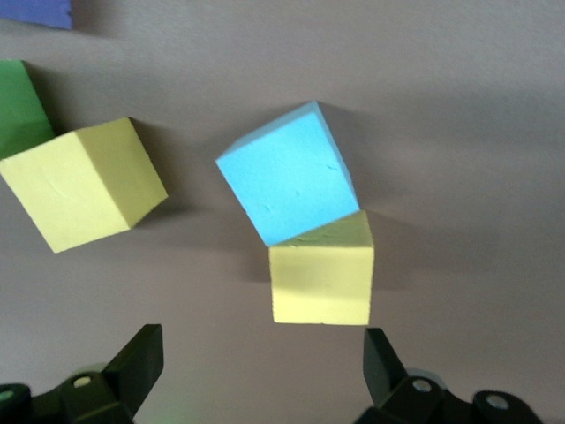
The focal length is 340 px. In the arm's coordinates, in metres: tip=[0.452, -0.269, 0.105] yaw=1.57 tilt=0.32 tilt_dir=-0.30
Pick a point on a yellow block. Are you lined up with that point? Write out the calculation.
Yellow block: pixel (86, 185)
Where the gripper would land: (277, 281)
Offset right in the image ≈ -0.110 m
Offset up in the image ≈ 0.062 m
Image right, in the arm's axes = (cos(yaw), sin(yaw)) = (cos(1.57), sin(1.57)) = (0.001, 1.000)
Image up, in the arm's axes = (-sin(yaw), cos(yaw)) = (-1.000, 0.001)
Move = offset right × image right + offset up × image up = -0.110 × (0.001, 1.000) + 0.062 × (-1.000, 0.001) = (-0.062, -0.110) m
Goal = tip + move = (0.452, -0.269) + (-0.062, -0.110) = (0.390, -0.379) m
Distance to move = √((-0.062)² + (-0.110)²) = 0.126 m
Lined up (within 0.02 m)? 0.126 ≥ 0.02, so no
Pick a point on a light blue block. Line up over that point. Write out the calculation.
Light blue block: pixel (285, 171)
Where the gripper would land: (277, 281)
Offset right in the image ≈ 0.007 m
Offset up in the image ≈ 0.072 m
Image right, in the arm's axes = (cos(yaw), sin(yaw)) = (cos(1.57), sin(1.57)) = (0.001, 1.000)
Image up, in the arm's axes = (-sin(yaw), cos(yaw)) = (-1.000, 0.001)
Move = offset right × image right + offset up × image up = 0.007 × (0.001, 1.000) + 0.072 × (-1.000, 0.001) = (-0.072, 0.007) m
Goal = tip + move = (0.452, -0.269) + (-0.072, 0.007) = (0.380, -0.262) m
Distance to move = √((-0.072)² + 0.007²) = 0.072 m
Lined up before moving (within 0.02 m)? 0.072 ≥ 0.02, so no
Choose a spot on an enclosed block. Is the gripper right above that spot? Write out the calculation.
Enclosed block: pixel (24, 123)
Where the gripper would land: (277, 281)
Offset right in the image ≈ -0.173 m
Offset up in the image ≈ 0.093 m
Image right, in the arm's axes = (cos(yaw), sin(yaw)) = (cos(1.57), sin(1.57)) = (0.001, 1.000)
Image up, in the arm's axes = (-sin(yaw), cos(yaw)) = (-1.000, 0.001)
Move = offset right × image right + offset up × image up = -0.173 × (0.001, 1.000) + 0.093 × (-1.000, 0.001) = (-0.093, -0.173) m
Goal = tip + move = (0.452, -0.269) + (-0.093, -0.173) = (0.359, -0.442) m
Distance to move = √((-0.093)² + (-0.173)²) = 0.196 m
Lined up (within 0.02 m)? 0.196 ≥ 0.02, so no
